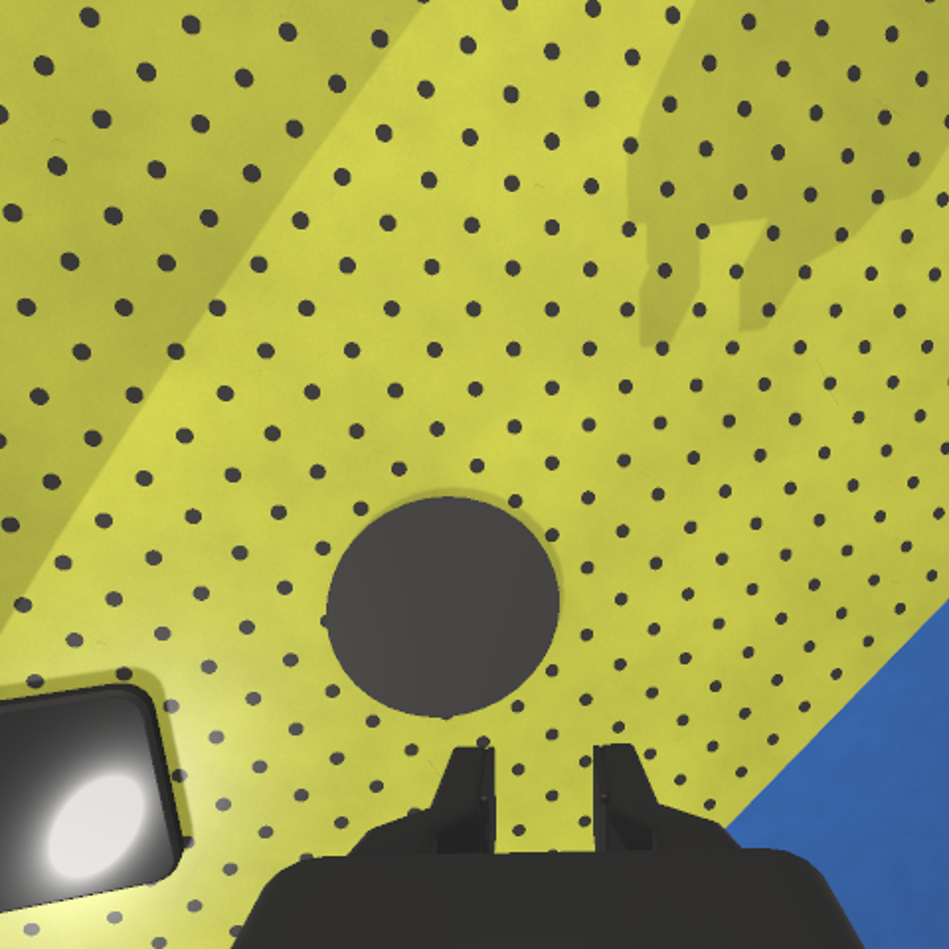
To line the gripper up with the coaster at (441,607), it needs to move 37mm left.
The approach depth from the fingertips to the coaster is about 111mm.
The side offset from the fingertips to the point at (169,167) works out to 116mm left.
